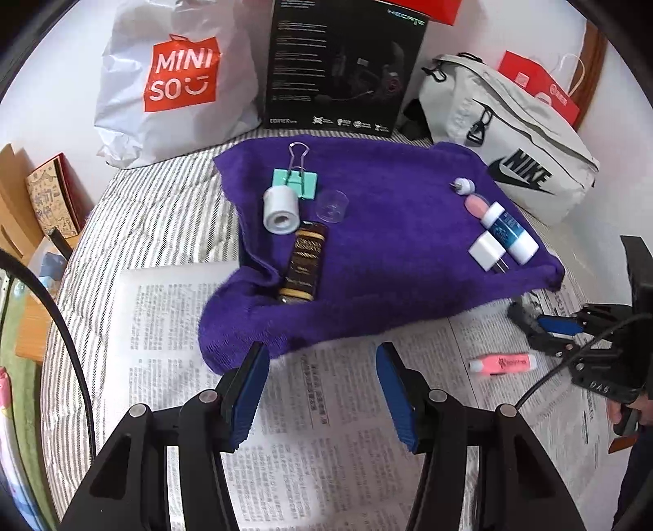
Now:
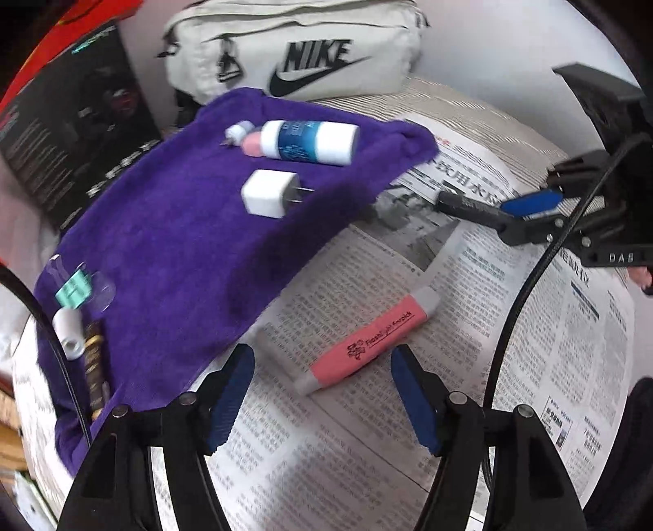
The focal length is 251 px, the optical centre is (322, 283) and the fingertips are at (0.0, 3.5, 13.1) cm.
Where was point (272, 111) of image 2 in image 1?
[488, 188]
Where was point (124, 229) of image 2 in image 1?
[360, 180]
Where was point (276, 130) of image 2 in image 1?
[499, 213]
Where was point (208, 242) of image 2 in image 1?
[437, 249]
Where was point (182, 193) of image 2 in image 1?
[416, 196]
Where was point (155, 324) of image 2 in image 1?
[386, 270]
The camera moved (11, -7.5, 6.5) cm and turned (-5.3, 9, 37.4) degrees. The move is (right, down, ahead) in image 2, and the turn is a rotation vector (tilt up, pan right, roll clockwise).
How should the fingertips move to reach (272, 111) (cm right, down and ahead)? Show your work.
Same point in image 1: (488, 188)
Lens distortion: too large to triangulate
Estimated depth ≈ 22.1 cm
Right of the camera ≈ -5.4 cm
Down from the camera ≈ -18.6 cm
Offset = (right, down, depth) − fingertips = (-5.4, -18.6, 22.1) − (0.0, 3.5, 13.1) = (-5.4, -22.1, 9.0) cm
Between the fingers? no
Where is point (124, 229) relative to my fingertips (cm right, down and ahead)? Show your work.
Same point in image 1: (360, 180)
Lens distortion: too large to triangulate
Estimated depth ≈ 18.5 cm
Right of the camera ≈ -19.4 cm
Down from the camera ≈ -5.3 cm
Offset = (right, down, depth) − fingertips = (-19.4, -5.3, 18.5) − (0.0, 3.5, 13.1) = (-19.4, -8.8, 5.4) cm
Between the fingers? no
